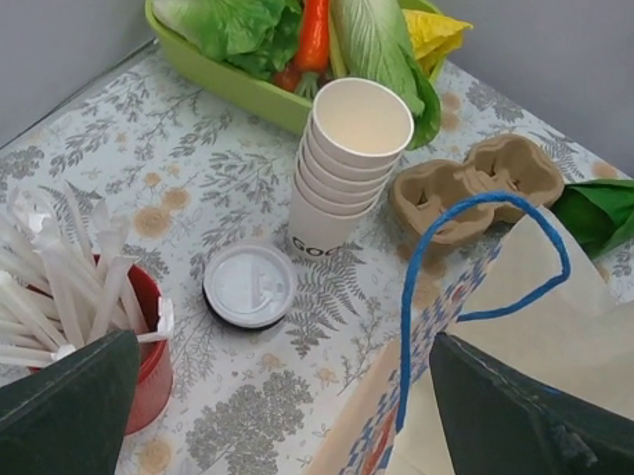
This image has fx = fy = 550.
Input: How far in the gripper's pointing direction does the round white plastic lid lie beyond the fingertips?
Options: 10.5 inches | 17.1 inches
Output: 10.5 inches
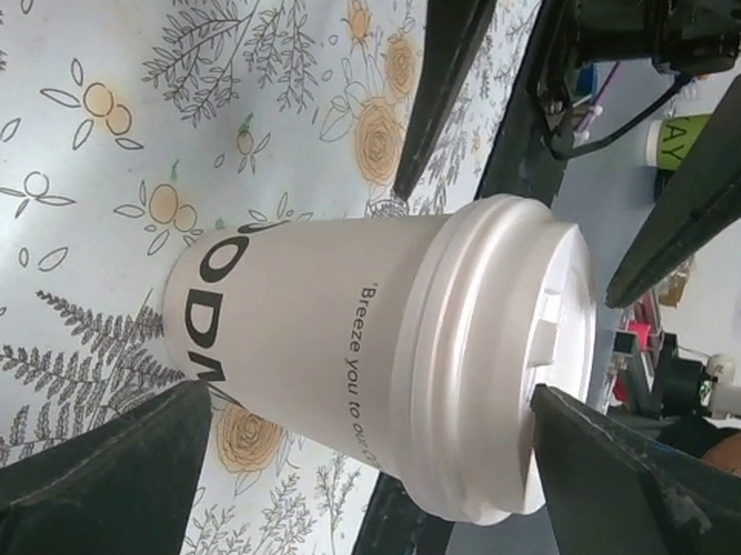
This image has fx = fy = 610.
Input: How far in the gripper's pointing direction does the cup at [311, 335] lie beyond the fingertips?
Output: 0.7 inches
